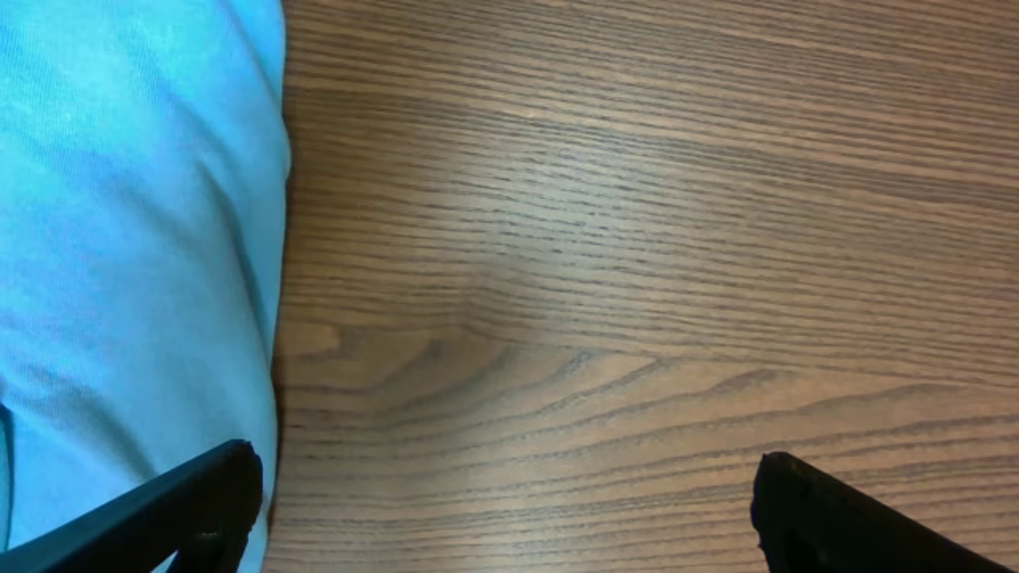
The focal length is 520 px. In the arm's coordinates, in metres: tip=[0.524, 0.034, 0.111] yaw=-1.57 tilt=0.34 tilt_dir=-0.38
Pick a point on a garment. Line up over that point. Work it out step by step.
Garment: at (147, 152)
Going straight down, the gripper lands at: (471, 332)
Error right in the picture ≈ -0.109 m
Error up in the picture ≈ 0.066 m
Picture right, in the arm's axes = (cos(yaw), sin(yaw)) = (cos(-1.57), sin(-1.57)) = (0.001, -1.000)
Picture up, in the arm's axes = (-sin(yaw), cos(yaw)) = (1.000, 0.001)
Move = error right × picture right + error up × picture up = -0.109 × (0.001, -1.000) + 0.066 × (1.000, 0.001) = (0.066, 0.109) m
Target = tip + move = (0.524, 0.034) + (0.066, 0.109) = (0.590, 0.143) m
Length of the move = √(0.066² + 0.109²) = 0.127 m
Lined up before the move (within 0.02 m)? 0.127 ≥ 0.02, so no
